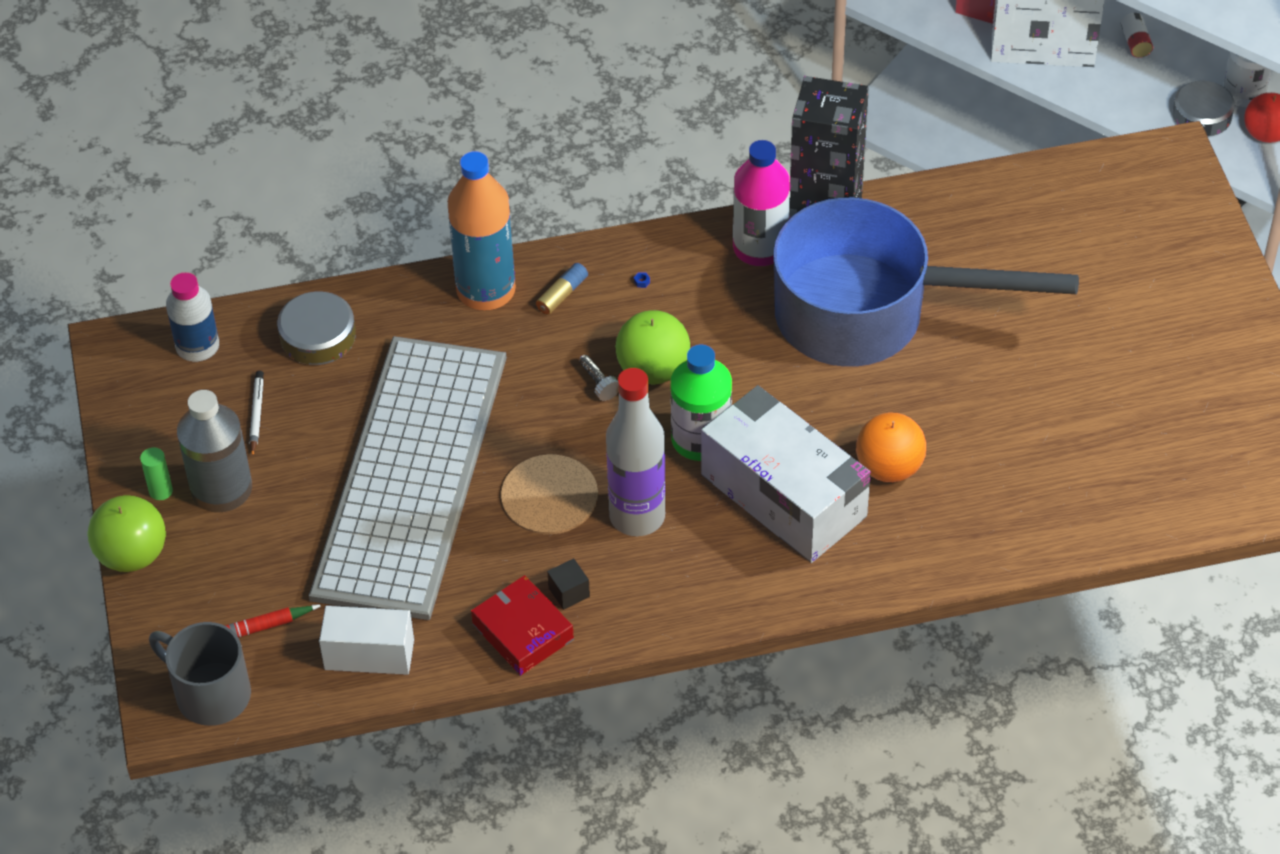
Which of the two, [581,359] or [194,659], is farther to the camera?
[581,359]

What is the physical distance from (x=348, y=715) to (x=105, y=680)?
106.9 centimetres

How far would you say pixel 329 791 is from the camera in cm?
384.4

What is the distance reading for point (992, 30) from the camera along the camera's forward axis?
428.7cm

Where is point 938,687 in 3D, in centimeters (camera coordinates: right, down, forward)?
(40.2, 35.1, 392.6)

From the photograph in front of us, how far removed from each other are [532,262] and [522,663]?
0.561 meters

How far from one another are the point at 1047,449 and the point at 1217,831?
850mm

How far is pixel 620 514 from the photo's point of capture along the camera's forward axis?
3.087 metres

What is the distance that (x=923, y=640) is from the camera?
397.2cm

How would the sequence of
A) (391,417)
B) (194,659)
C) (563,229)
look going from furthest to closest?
(563,229) → (391,417) → (194,659)

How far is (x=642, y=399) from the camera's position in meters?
2.952

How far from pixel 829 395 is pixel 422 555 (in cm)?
49.2

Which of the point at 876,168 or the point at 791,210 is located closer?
the point at 791,210

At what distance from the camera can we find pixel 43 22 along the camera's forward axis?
15.530ft

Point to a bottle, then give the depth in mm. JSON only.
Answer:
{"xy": [214, 454], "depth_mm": 3058}

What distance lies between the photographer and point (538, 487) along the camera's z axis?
314.6 cm

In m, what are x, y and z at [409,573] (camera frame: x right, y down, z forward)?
(-0.242, 0.154, 3.064)

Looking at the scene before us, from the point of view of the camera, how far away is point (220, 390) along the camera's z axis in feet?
10.632
